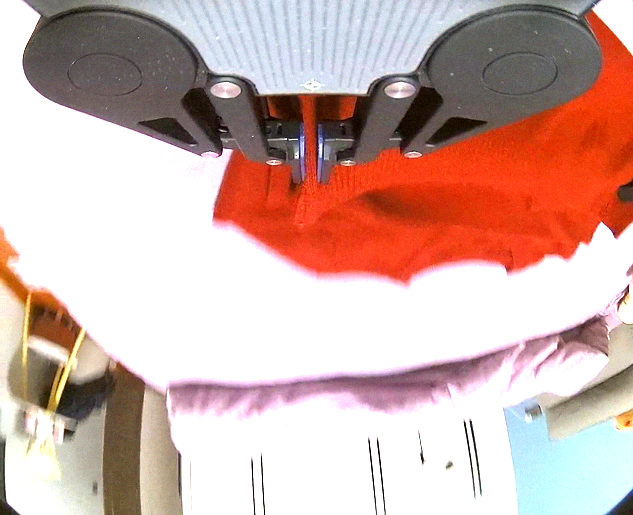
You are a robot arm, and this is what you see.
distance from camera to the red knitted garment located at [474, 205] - 8 inches
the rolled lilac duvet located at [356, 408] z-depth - 25 inches
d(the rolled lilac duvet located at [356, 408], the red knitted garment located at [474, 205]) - 23 inches
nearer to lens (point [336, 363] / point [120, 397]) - point [336, 363]
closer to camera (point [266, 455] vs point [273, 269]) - point [273, 269]
